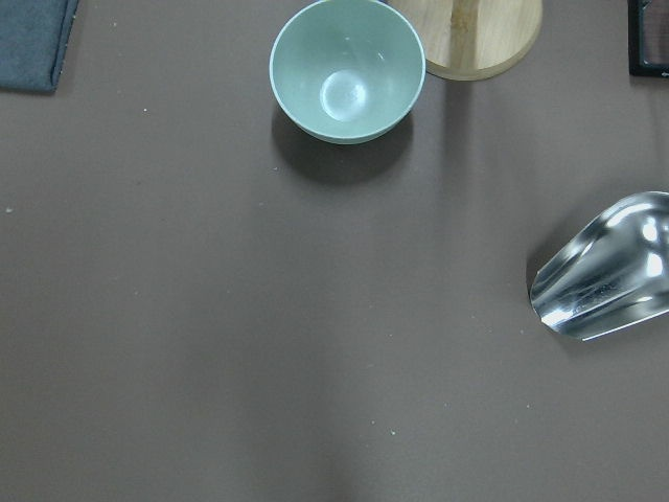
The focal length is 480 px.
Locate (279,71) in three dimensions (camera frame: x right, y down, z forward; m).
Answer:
(-0.049, -0.155, 0.422)

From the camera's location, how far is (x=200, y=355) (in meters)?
0.434

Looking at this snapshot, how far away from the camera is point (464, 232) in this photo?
17.40 inches

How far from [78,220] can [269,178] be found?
185mm

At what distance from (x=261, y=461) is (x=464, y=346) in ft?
0.664

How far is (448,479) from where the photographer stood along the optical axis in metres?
0.408

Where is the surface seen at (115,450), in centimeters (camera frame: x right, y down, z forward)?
(-19.3, 17.6, 42.3)

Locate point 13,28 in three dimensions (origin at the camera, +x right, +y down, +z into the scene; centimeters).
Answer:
(-32.2, -22.1, 48.0)

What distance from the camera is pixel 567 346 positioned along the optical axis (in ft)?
1.384

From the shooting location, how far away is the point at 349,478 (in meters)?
0.412

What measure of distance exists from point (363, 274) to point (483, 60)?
0.234m

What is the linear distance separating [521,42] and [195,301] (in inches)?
15.42

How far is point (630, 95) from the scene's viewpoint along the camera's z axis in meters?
0.457

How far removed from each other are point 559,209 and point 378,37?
22.9 centimetres

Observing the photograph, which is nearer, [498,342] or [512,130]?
[498,342]

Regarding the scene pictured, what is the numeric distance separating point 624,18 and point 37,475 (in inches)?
27.26

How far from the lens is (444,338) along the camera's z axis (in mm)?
427

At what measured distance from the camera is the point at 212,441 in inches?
16.56

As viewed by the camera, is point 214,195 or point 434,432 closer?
point 434,432

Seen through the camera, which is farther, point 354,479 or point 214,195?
point 214,195

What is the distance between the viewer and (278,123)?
1.531 feet
